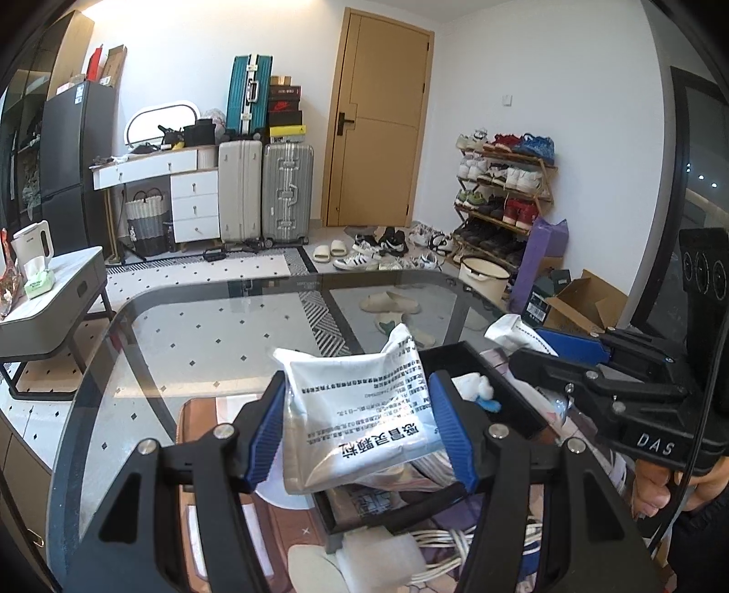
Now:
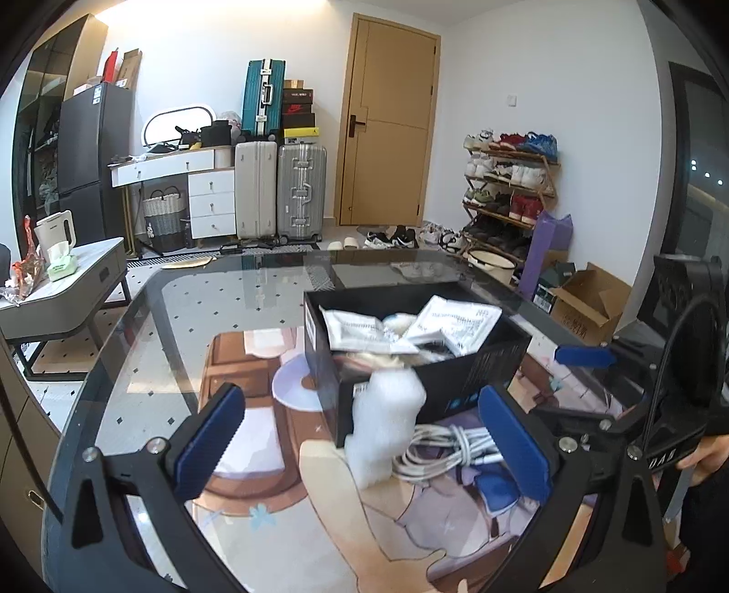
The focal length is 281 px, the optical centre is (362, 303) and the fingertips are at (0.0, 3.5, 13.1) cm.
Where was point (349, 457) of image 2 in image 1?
[341, 568]
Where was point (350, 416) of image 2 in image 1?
[340, 543]
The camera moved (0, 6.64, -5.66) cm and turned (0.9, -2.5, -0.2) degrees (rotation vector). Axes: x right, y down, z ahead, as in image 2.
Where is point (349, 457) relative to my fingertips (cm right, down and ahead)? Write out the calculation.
Match in image 1: (341, 568)
Lens distortion: too large to triangulate
Estimated depth ≈ 17.5 cm
Right of the camera ≈ -0.9 cm
Down from the camera ≈ 10.8 cm
Offset = (right, down, depth) − fingertips = (-0.9, 10.8, 17.5) − (0.0, 3.5, 13.1) = (-0.9, 7.3, 4.4) cm
If I closed now, would that point be between the fingertips? no
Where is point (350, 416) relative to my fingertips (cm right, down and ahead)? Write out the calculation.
Match in image 1: (340, 543)
Lens distortion: too large to triangulate
Estimated depth ≈ 17.2 cm
Right of the camera ≈ -0.8 cm
Down from the camera ≈ 7.4 cm
Offset = (right, down, depth) − fingertips = (-0.8, 7.4, 17.2) − (0.0, 3.5, 13.1) = (-0.8, 3.9, 4.1) cm
If I closed now, would that point be between the fingertips? no
